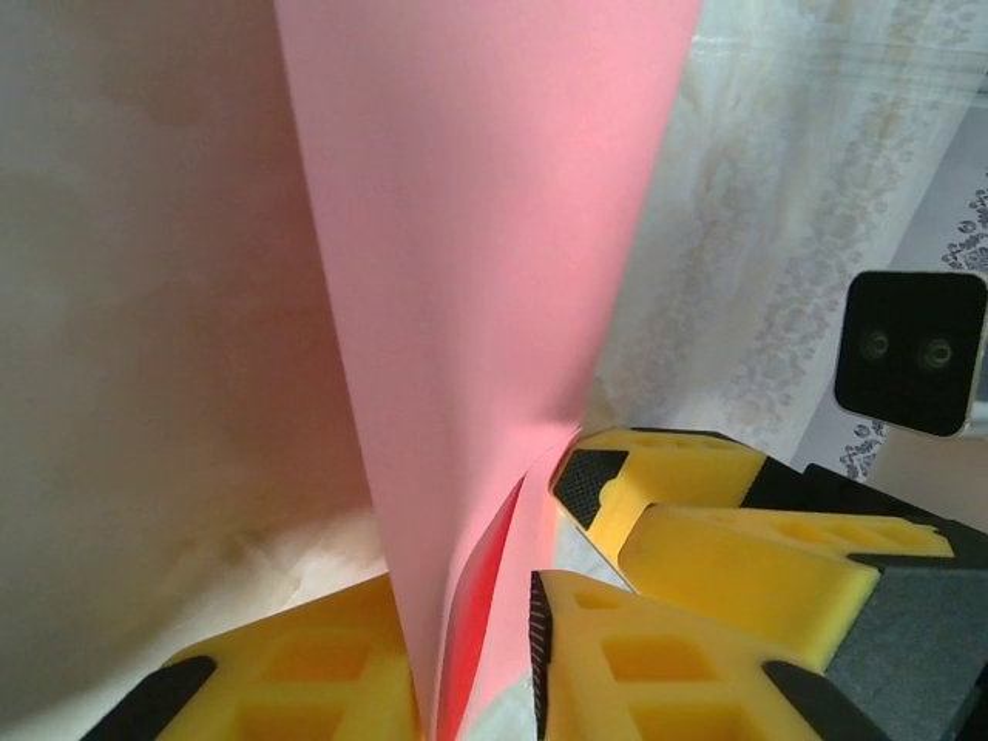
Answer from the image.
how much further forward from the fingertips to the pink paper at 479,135 0.024 m along the approach axis.
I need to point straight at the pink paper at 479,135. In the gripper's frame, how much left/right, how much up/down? You'd move 0.002 m to the left and 0.065 m up.
